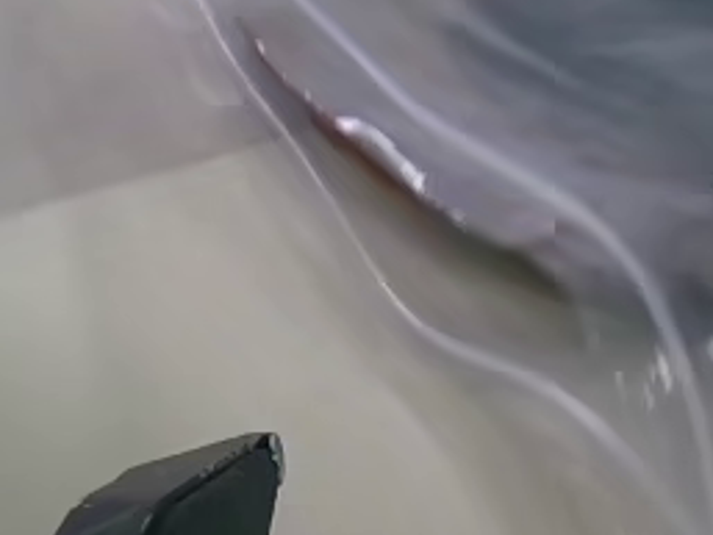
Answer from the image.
Query: How far does pixel column 314, row 90 lie from the point of view of this shot in cm? Tell me briefly.
Result: 24.9 cm, roughly.
Query: Need the closer of pixel column 270, row 101 and pixel column 325, row 275 to the camera. Answer in a sentence.
Result: It's pixel column 325, row 275.
Query: How distant is pixel column 270, row 101 from pixel column 667, row 192 in cm? Tell me briefly.
Result: Straight line: 10.1 cm.
Query: i need the depth for pixel column 667, row 192
I need it in cm. Tell me briefly.
Result: Roughly 22.3 cm.
Query: Depth reading at pixel column 389, row 425 in cm? Tell me briefly.
Result: Looks like 20.5 cm.
Query: Pixel column 98, row 59 — depth in cm? Tell me briefly.
Result: About 28.6 cm from the camera.
